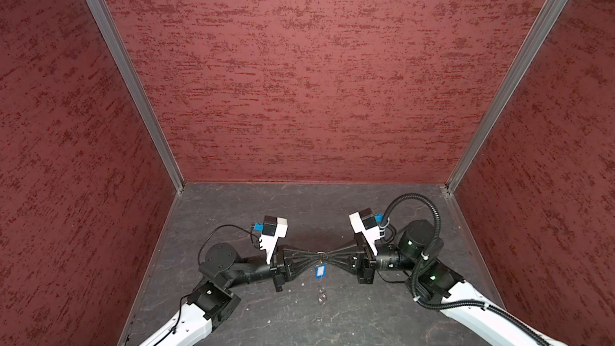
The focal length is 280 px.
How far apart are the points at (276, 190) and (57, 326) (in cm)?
80.3
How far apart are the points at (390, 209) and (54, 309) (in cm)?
76.8
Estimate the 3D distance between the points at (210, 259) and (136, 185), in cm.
60.8
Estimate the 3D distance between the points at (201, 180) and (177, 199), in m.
0.129
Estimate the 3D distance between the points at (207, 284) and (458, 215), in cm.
106.9
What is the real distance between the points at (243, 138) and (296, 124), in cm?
21.5
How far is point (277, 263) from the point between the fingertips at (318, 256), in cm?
9.7
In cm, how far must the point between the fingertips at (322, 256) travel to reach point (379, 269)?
12.2
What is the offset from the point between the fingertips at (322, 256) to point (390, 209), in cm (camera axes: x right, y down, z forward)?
11.9, -10.0, -8.7
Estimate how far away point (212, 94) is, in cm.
95.3
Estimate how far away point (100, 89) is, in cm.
78.8
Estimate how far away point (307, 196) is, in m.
1.201
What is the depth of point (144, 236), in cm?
101.3
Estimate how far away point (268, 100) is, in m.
0.966
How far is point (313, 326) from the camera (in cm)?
86.3
